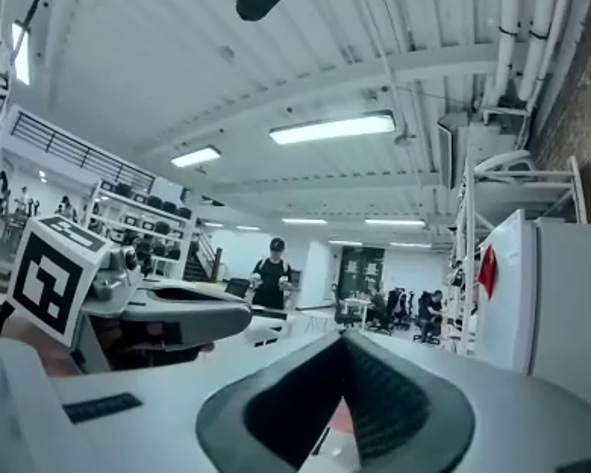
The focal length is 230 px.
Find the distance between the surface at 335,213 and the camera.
4.525 metres
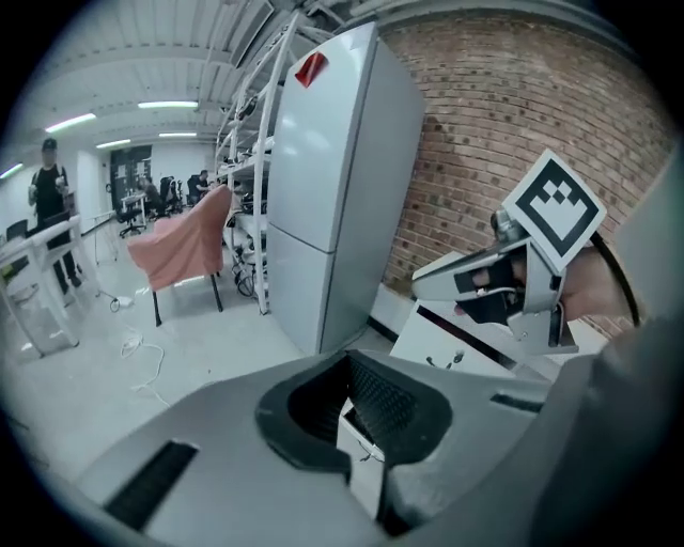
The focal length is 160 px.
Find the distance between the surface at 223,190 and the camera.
0.782 metres
